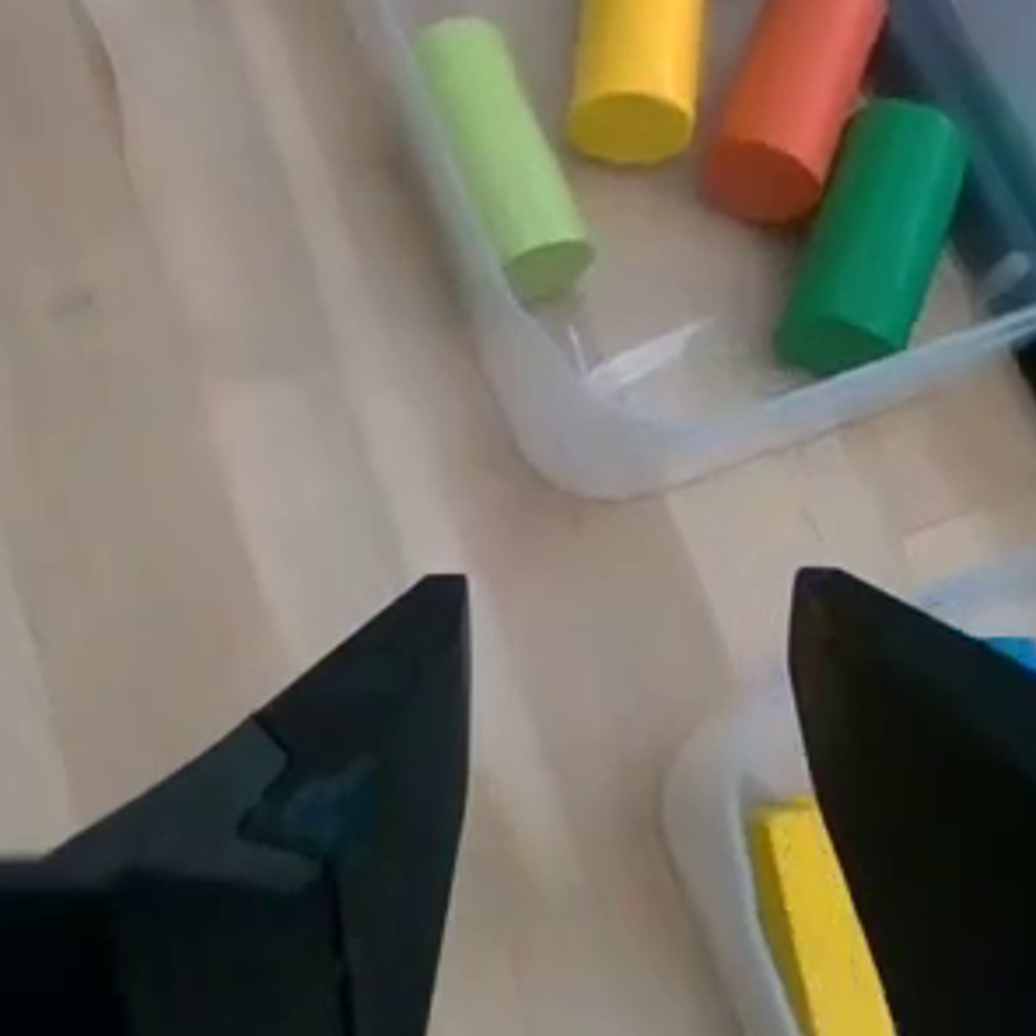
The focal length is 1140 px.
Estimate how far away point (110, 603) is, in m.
0.25
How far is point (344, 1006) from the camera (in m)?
0.06
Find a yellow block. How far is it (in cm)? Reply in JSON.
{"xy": [635, 96], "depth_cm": 26.3}
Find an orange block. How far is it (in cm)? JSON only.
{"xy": [799, 85], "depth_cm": 26.8}
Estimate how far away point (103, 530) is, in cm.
25.0
